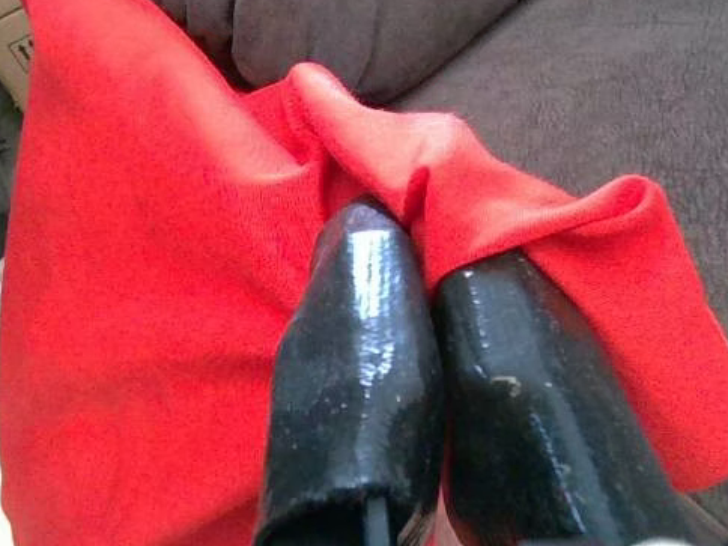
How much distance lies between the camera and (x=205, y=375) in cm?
12.9

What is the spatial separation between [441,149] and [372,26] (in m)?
0.191

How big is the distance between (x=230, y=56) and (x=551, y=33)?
142 mm

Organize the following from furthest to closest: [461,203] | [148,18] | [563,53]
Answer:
1. [563,53]
2. [148,18]
3. [461,203]

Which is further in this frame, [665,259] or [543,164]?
[543,164]

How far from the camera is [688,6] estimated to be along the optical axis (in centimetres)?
25.0

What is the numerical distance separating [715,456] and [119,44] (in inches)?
7.91

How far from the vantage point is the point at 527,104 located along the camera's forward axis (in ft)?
0.822

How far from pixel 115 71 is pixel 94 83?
1.2 centimetres

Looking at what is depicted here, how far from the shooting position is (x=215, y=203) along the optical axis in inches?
4.61

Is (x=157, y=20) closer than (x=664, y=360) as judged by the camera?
No

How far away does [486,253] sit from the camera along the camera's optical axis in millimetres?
72

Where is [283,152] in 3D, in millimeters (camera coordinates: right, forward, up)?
(-16, 118, 24)

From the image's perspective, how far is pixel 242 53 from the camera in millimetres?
248

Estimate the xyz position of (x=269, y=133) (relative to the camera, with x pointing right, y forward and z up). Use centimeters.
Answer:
(-2.0, 12.7, 3.0)

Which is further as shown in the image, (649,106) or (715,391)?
(649,106)

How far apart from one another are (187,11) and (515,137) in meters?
0.144

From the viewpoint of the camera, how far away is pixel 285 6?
237 mm

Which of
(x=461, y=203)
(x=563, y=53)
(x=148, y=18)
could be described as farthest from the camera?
(x=563, y=53)

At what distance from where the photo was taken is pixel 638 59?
0.242m

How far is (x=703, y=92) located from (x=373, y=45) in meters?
0.128

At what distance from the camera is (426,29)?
0.862ft

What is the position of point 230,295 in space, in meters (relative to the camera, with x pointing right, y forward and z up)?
(-0.027, 0.122, -0.004)
